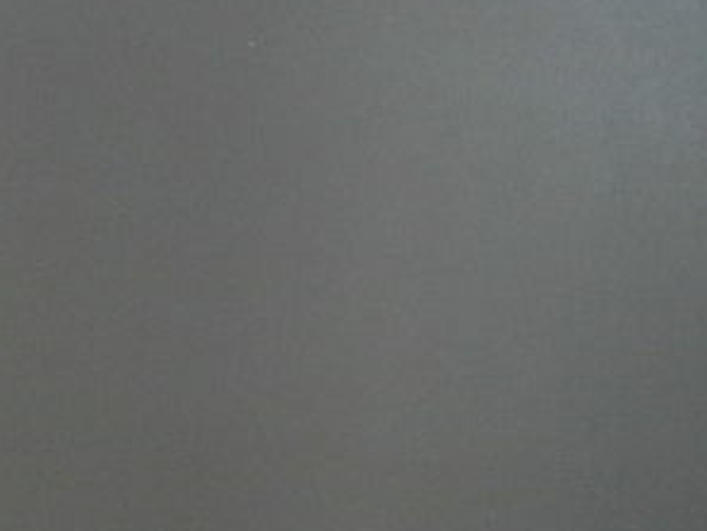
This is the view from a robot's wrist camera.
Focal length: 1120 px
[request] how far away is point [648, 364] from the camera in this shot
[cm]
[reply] roughly 50.6 cm
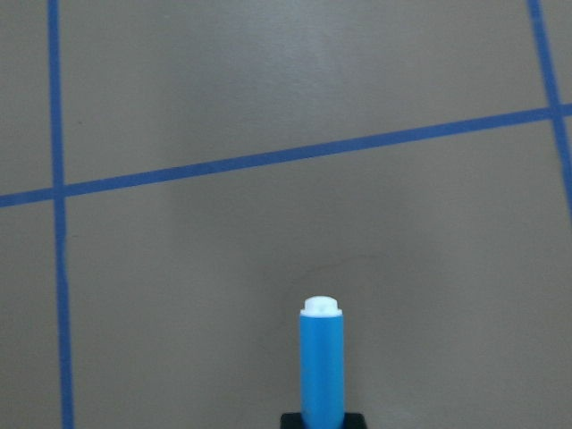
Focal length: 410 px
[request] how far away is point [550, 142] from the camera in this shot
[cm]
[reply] roughly 32.9 cm
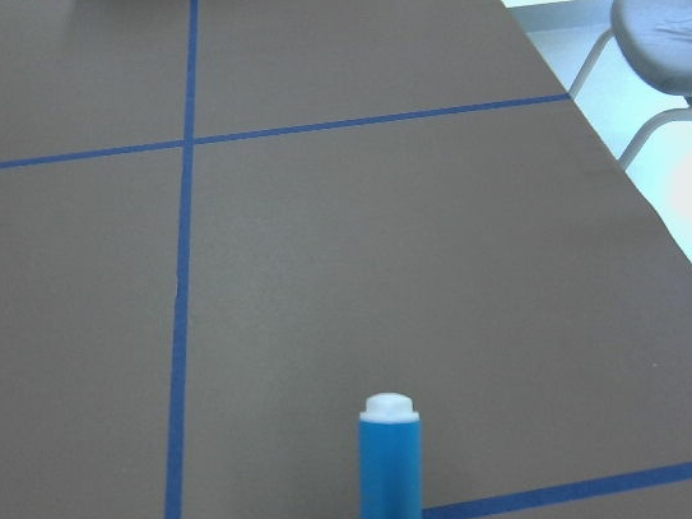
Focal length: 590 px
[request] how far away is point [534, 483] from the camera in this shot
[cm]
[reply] roughly 35.8 cm
